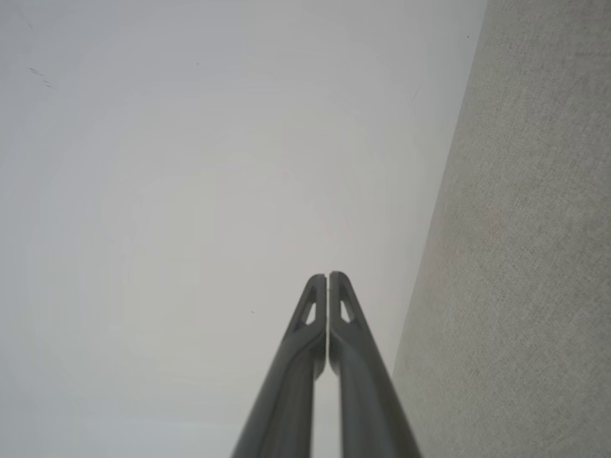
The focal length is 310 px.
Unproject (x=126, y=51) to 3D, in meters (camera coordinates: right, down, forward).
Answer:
(-0.263, -0.261, 0.464)

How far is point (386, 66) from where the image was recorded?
476mm

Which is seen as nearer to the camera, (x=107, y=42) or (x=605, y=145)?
(x=605, y=145)

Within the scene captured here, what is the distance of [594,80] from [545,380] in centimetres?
17.1

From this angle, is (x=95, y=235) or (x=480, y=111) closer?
(x=480, y=111)

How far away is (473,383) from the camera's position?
0.260 meters

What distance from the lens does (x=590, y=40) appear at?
0.506 ft

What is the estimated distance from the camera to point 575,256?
16.0 centimetres

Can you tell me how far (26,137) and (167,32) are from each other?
0.289 m

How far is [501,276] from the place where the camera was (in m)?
0.225

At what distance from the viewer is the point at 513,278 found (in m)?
0.210

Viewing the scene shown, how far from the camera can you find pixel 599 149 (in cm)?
14.7

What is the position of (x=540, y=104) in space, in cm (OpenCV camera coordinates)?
(15.3, -8.2, 19.4)

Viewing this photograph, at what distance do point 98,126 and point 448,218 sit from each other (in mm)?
535

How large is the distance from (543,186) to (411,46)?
374 mm

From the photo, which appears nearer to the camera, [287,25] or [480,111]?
[480,111]

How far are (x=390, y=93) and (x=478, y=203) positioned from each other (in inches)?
11.61

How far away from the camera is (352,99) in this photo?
49.6cm

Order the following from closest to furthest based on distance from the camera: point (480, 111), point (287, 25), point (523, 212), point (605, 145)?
1. point (605, 145)
2. point (523, 212)
3. point (480, 111)
4. point (287, 25)

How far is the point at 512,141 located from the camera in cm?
22.2

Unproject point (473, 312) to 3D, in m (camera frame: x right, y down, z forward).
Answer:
(0.146, 0.073, 0.266)

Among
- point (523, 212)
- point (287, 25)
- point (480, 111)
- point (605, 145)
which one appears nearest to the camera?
point (605, 145)

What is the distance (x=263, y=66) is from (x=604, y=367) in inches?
19.86
